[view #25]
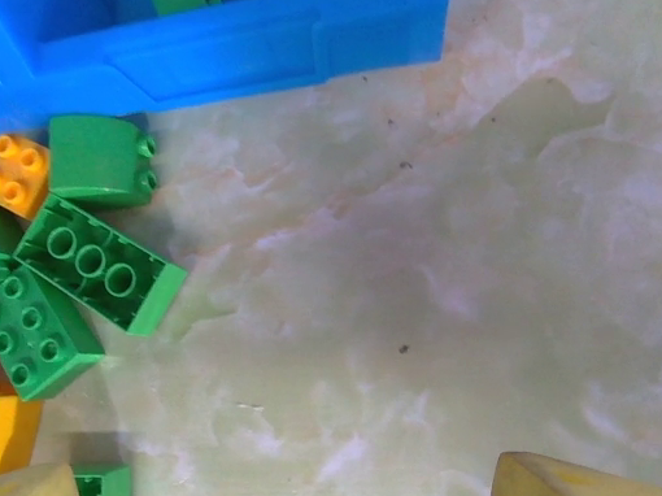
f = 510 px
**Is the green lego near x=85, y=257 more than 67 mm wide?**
no

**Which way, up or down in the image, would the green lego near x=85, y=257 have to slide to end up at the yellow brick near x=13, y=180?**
up

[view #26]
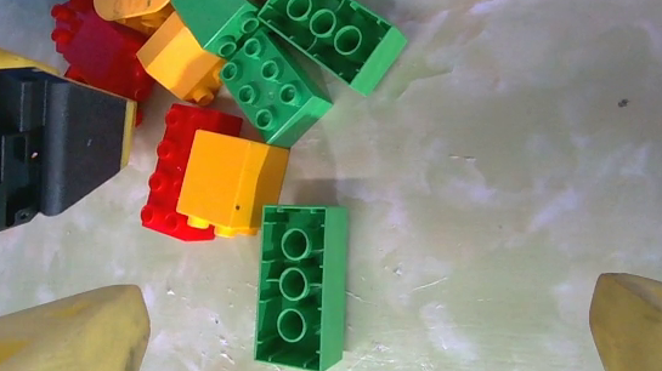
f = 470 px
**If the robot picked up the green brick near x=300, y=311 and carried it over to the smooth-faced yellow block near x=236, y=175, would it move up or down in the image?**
up

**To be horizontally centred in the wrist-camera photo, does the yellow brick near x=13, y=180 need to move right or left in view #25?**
right

